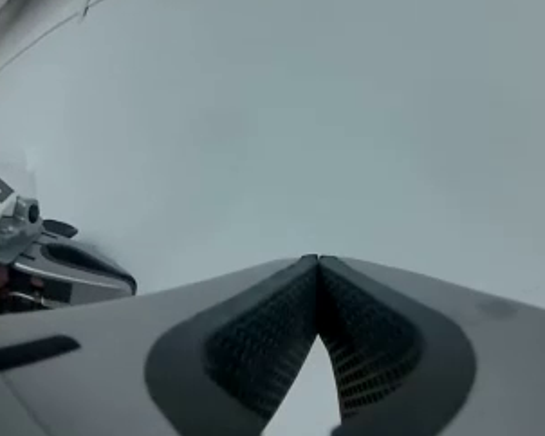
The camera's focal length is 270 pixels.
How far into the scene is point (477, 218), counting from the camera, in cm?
Around 43.9 centimetres.
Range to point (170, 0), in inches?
Around 28.9 inches.
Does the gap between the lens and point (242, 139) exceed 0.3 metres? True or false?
True.
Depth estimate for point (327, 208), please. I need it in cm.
Around 55.9 centimetres.
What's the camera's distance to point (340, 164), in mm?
Around 544 millimetres.
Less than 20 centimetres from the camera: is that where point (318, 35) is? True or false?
False.
